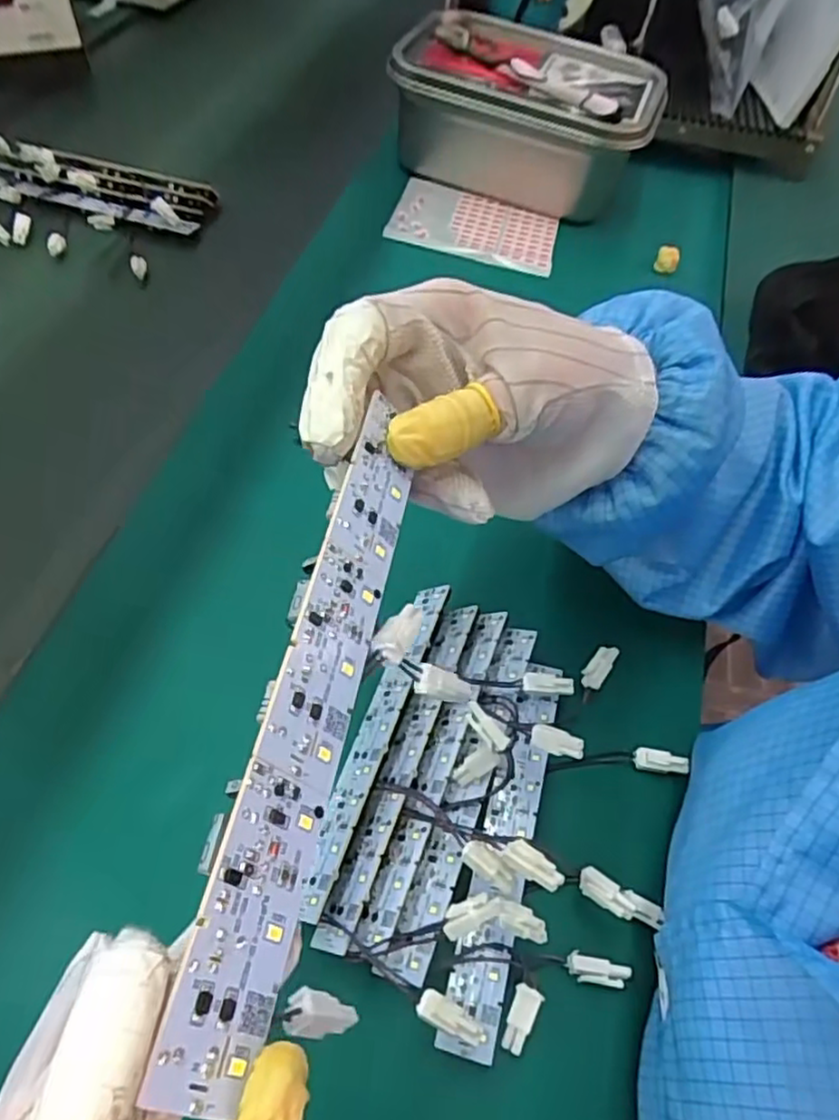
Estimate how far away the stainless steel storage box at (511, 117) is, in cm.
65.0
